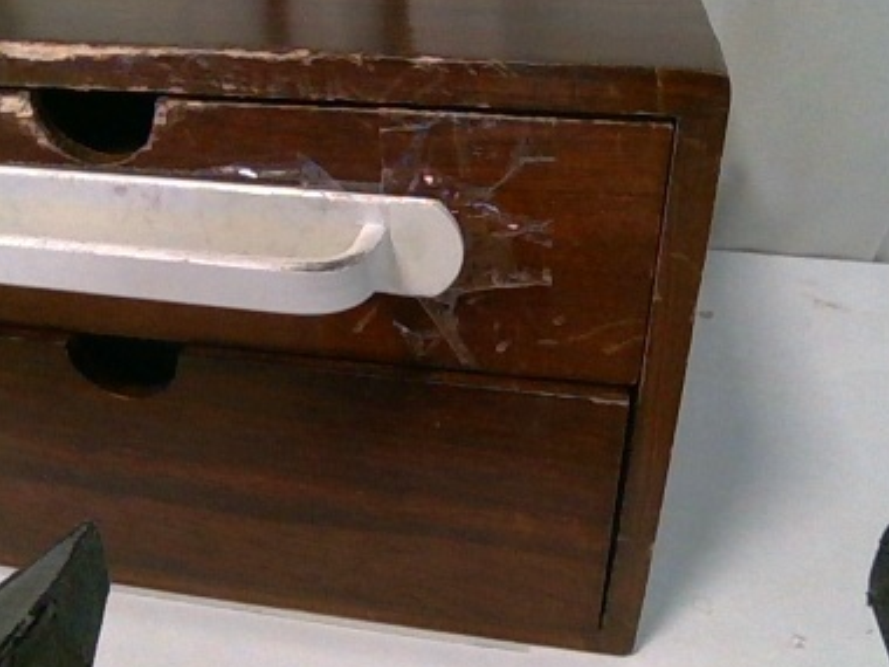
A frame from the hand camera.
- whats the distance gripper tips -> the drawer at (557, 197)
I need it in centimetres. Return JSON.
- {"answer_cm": 16.3}
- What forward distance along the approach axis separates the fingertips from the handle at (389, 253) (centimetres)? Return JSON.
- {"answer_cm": 16.1}
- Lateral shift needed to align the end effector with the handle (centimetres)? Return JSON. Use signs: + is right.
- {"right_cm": -1.0}
